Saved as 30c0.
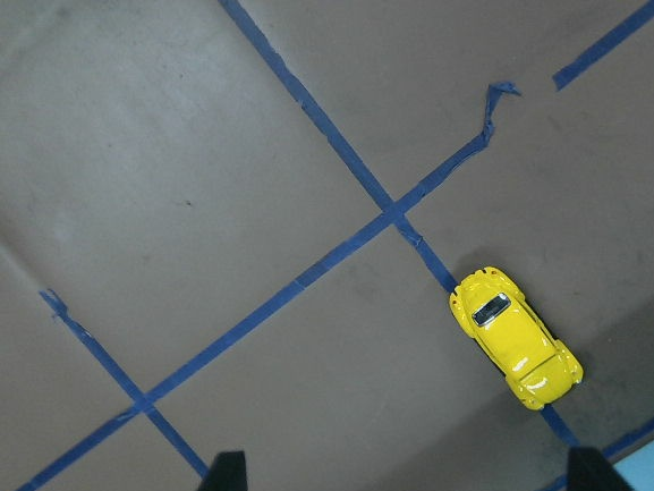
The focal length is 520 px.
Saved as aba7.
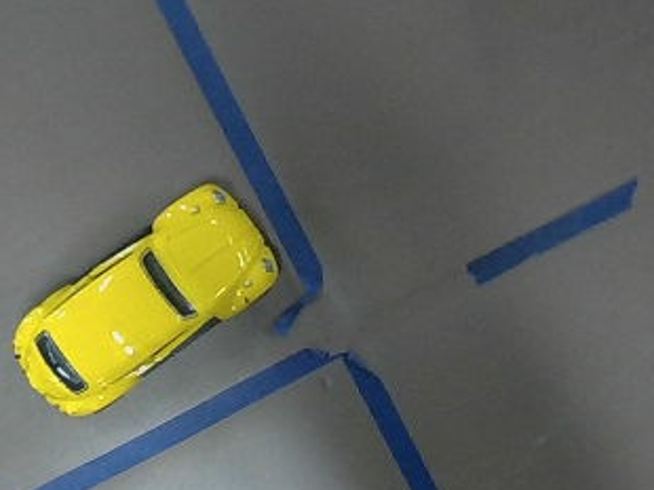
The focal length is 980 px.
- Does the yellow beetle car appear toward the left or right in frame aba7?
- Left.
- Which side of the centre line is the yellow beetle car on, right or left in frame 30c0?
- Right.
